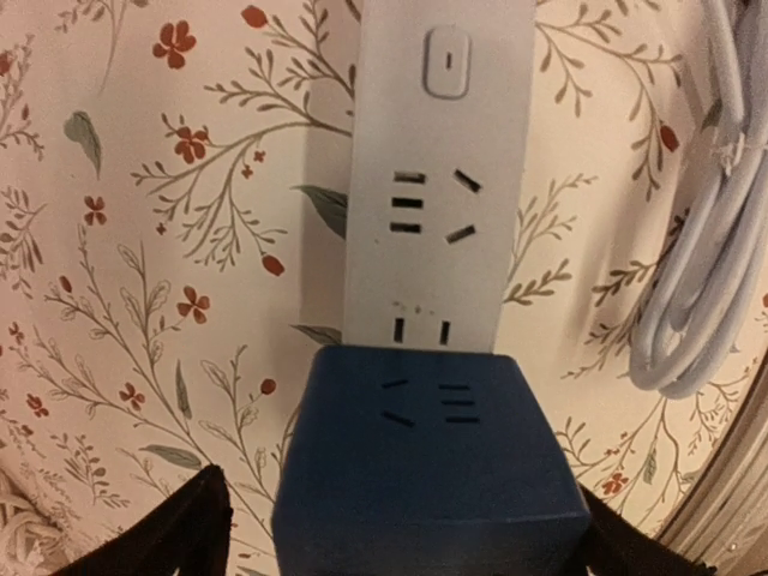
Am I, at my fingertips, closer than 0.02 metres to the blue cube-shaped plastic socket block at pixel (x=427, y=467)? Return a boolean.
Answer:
false
